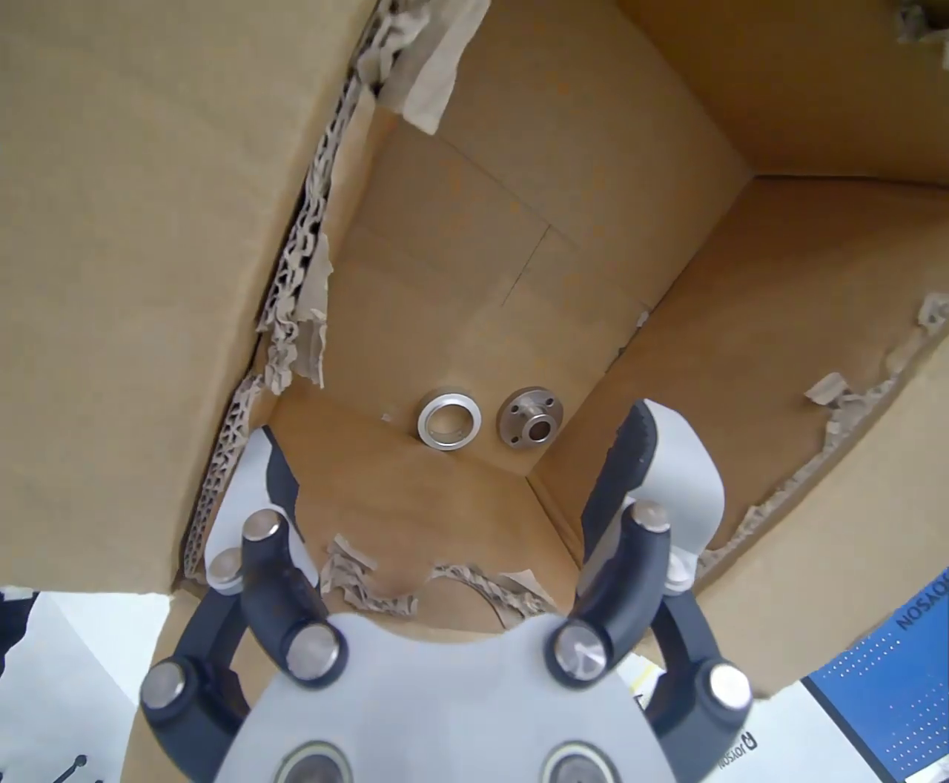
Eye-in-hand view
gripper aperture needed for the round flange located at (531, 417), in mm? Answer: 56
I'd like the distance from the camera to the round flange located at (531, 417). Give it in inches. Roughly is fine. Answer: 11
